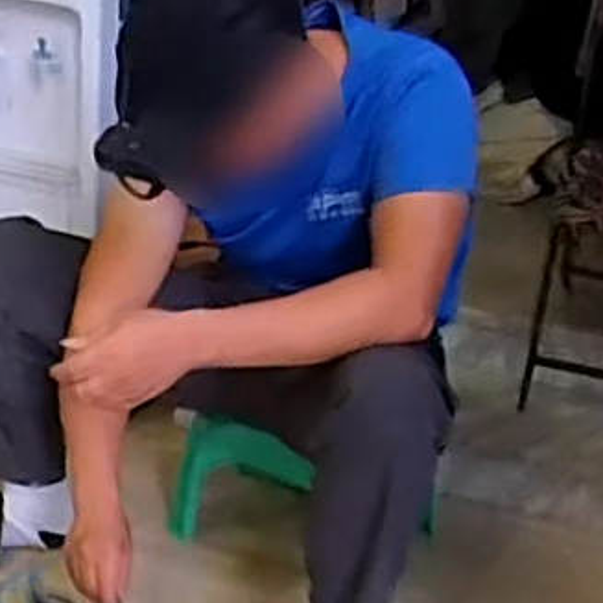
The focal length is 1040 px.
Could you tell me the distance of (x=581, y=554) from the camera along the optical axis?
150.7 centimetres

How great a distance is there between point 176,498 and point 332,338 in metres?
0.57

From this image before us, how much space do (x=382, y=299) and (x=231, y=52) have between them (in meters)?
0.29

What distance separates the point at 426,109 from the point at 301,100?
0.434ft

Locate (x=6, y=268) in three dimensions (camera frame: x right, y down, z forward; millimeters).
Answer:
(-355, -39, 1329)

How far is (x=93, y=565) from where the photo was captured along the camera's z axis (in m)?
1.24

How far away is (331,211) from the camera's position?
1.22m

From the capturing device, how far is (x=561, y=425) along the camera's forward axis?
66.83 inches

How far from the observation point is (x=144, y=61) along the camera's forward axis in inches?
41.84

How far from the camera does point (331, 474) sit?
109.3 centimetres

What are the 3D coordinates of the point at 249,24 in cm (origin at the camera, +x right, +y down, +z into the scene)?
(-4.8, -26.8, 104.3)

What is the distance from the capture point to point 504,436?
1.76 meters

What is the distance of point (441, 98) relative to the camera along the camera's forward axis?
1115 mm

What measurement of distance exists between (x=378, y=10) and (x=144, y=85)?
5.657 ft

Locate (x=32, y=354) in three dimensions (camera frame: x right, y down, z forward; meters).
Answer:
(-0.330, 0.068, 1.343)

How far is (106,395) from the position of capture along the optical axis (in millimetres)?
1028

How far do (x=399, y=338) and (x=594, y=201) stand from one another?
1.678 ft
